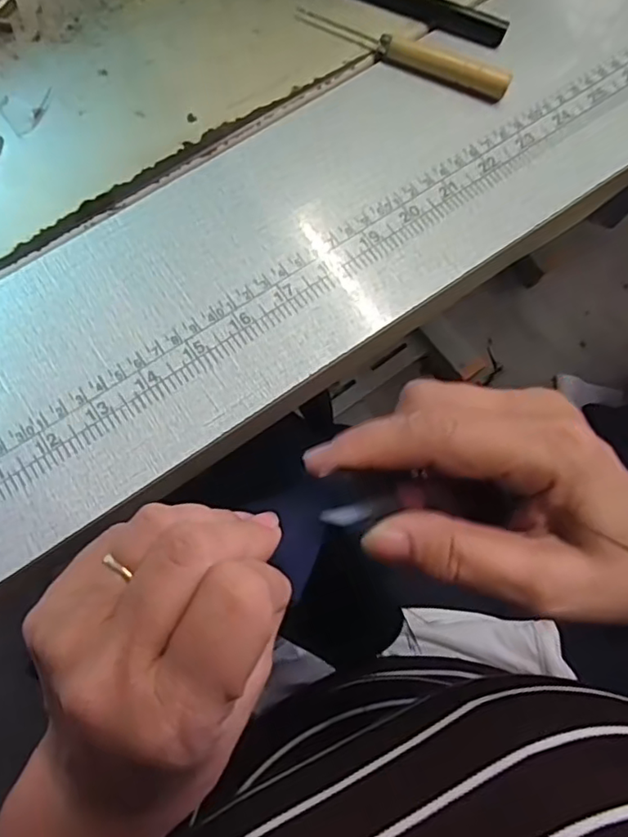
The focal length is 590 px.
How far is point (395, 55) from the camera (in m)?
0.307
